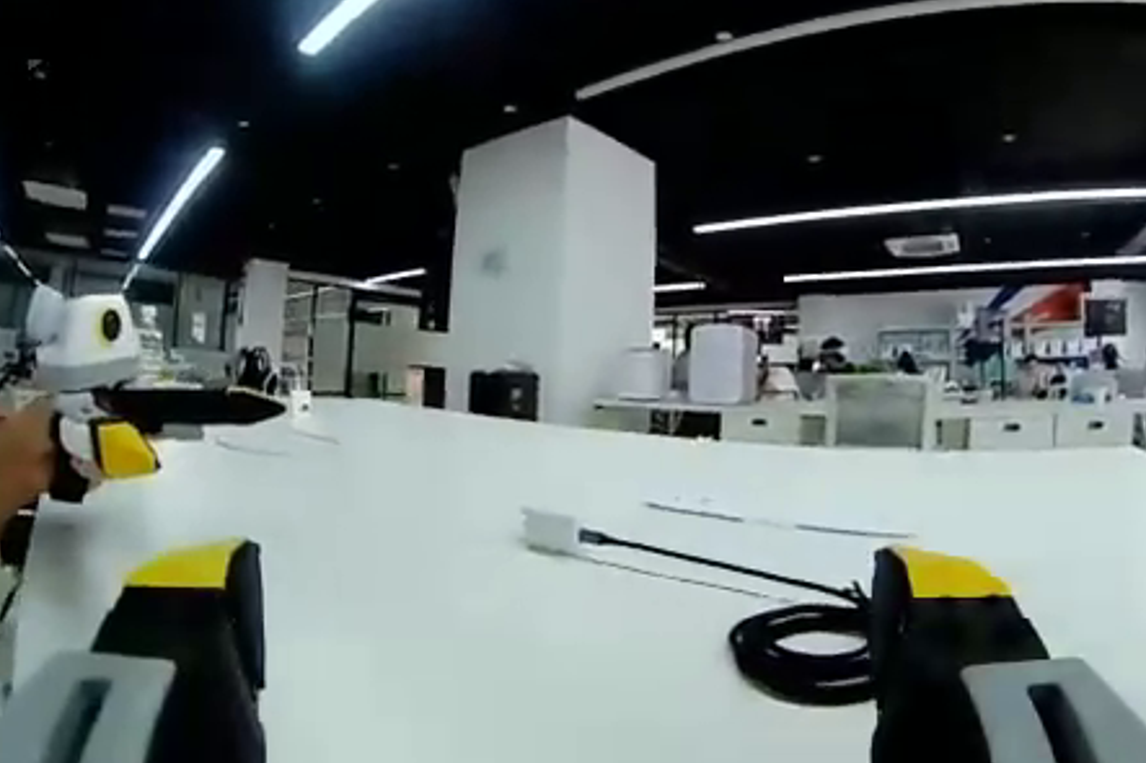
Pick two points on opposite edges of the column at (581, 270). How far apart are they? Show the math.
Actual size ~ 142.5 cm
Edges: (454, 265), (653, 274)
Apparent size = sqrt((653 - 454)**2 + (274 - 265)**2) = 199 px
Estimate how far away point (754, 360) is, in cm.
271.3
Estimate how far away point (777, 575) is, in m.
0.321
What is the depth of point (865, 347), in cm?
521.5
